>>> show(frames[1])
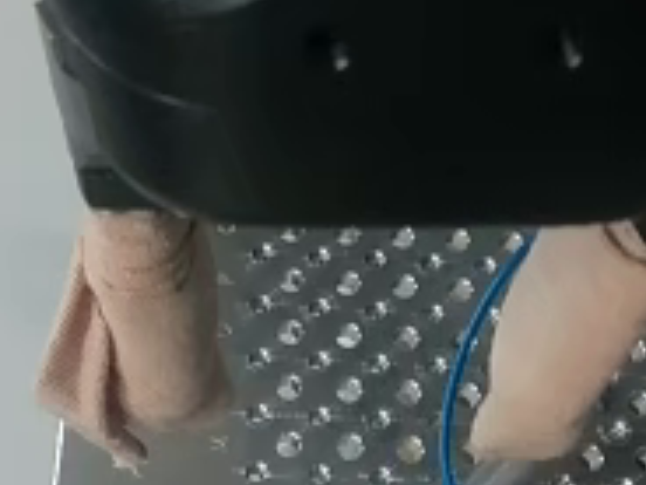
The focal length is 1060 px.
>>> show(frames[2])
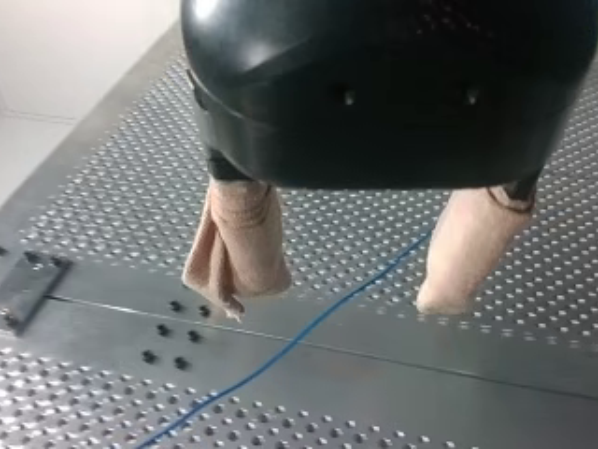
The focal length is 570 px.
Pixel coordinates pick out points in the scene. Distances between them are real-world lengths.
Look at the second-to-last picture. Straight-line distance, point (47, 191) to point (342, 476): 15cm.
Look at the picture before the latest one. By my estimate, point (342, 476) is 34cm from the camera.
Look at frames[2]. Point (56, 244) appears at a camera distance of 63cm.
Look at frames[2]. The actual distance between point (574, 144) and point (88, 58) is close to 179cm.
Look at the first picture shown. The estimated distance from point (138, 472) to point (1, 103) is 15cm.
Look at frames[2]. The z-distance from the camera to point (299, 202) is 67cm.
